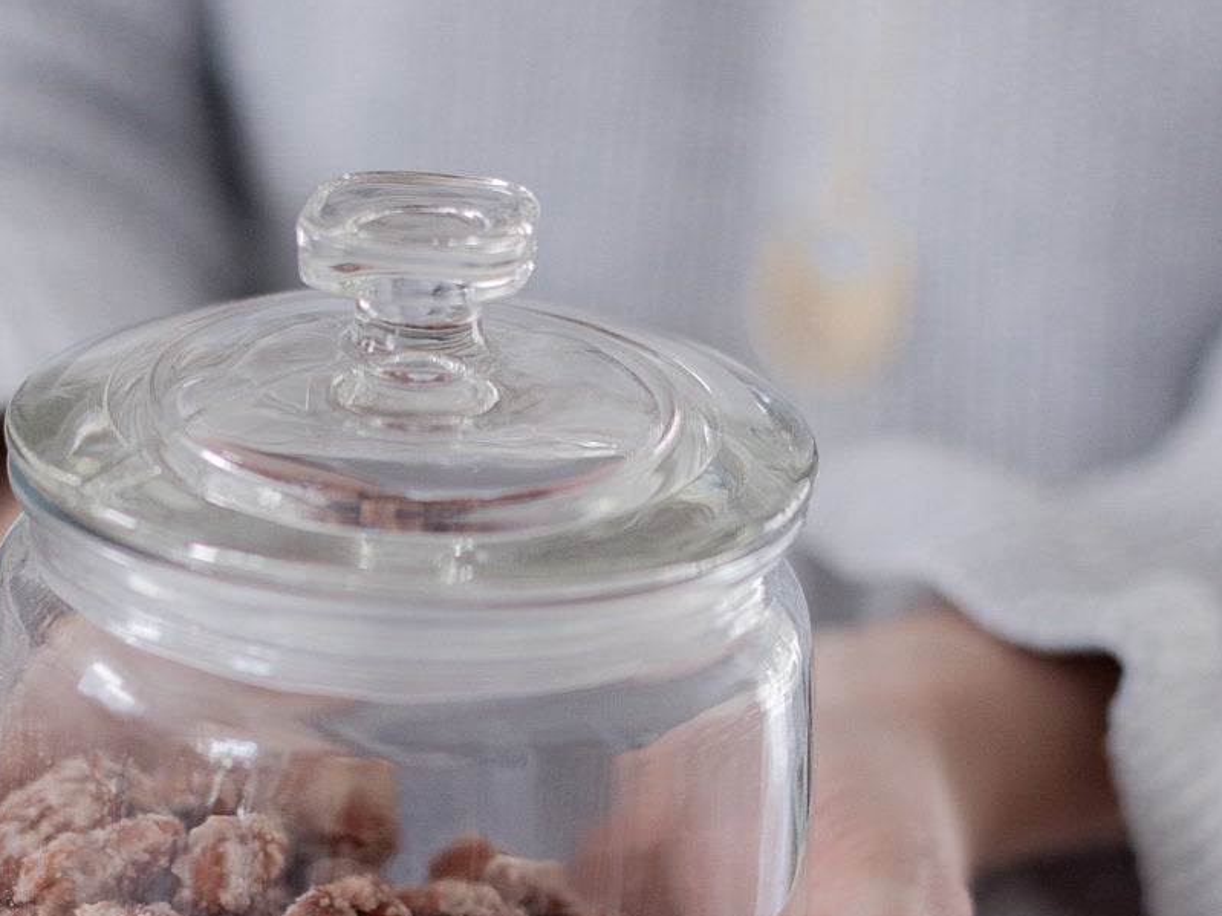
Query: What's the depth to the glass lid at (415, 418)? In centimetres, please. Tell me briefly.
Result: From the lens, the glass lid at (415, 418) is about 40.2 centimetres away.
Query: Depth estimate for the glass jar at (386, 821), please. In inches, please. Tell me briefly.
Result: The range from the camera to the glass jar at (386, 821) is 16.3 inches.
